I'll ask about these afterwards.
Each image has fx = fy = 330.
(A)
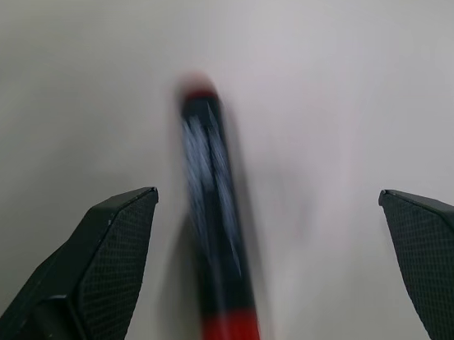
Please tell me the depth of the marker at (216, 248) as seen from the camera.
0.117 m
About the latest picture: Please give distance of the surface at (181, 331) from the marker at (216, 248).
0.029 m
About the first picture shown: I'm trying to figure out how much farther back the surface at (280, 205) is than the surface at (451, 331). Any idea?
0.066 m
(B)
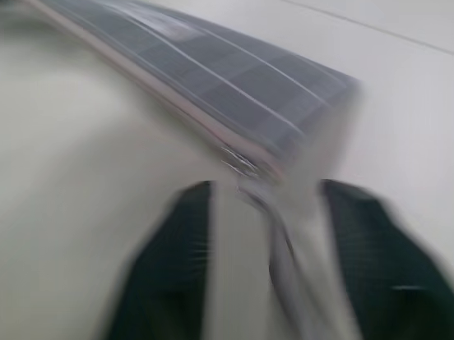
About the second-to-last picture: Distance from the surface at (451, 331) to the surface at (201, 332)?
0.072 m
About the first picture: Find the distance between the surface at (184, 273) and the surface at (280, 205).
0.047 m
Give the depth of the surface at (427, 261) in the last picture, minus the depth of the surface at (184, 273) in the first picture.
-0.049 m
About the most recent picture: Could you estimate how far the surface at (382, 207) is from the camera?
0.078 m
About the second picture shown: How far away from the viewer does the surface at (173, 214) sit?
0.079 m
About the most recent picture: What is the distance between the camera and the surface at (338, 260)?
0.085 m
